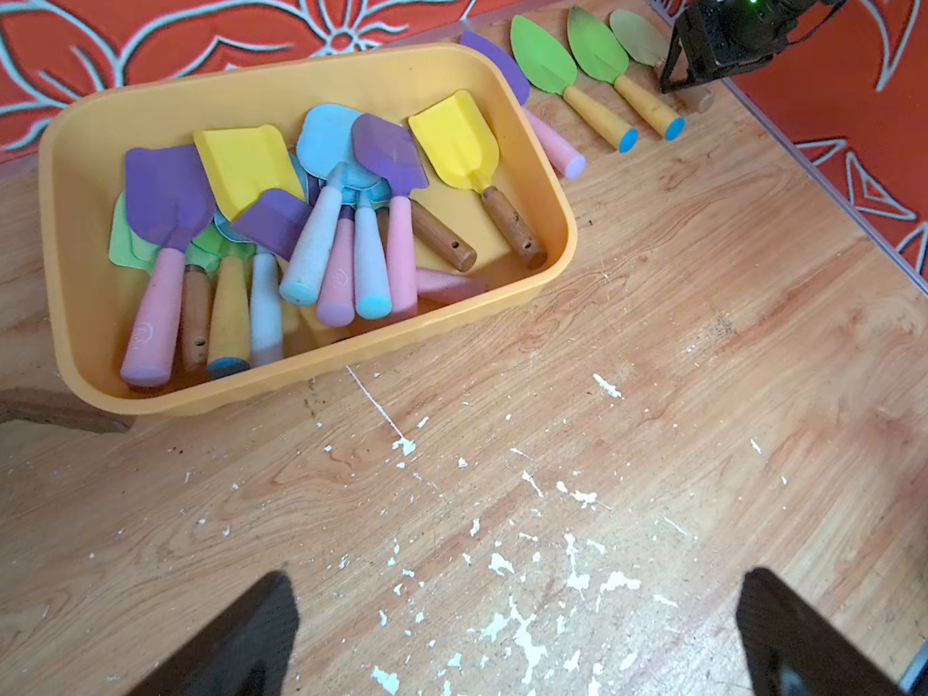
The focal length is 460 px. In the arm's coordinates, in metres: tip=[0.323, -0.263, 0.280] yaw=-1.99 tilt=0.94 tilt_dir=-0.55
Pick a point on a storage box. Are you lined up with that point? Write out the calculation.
Storage box: pixel (278, 75)
Going straight down, the gripper lands at: (451, 579)
Offset right in the image: about -0.165 m
Offset up in the image: about 0.350 m
Image right, in the arm's axes = (cos(yaw), sin(yaw)) = (cos(-1.99), sin(-1.99)) = (-0.407, -0.913)
Image up, in the arm's axes = (-sin(yaw), cos(yaw)) = (0.913, -0.407)
Move = offset right * image right + offset up * image up = -0.165 * (-0.407, -0.913) + 0.350 * (0.913, -0.407) = (0.387, 0.008) m
Target = tip + move = (0.323, -0.263) + (0.387, 0.008) = (0.710, -0.255) m
Distance to move = sqrt(0.387^2 + 0.008^2) = 0.387 m
Lined up (within 0.02 m)? 0.387 >= 0.02, so no
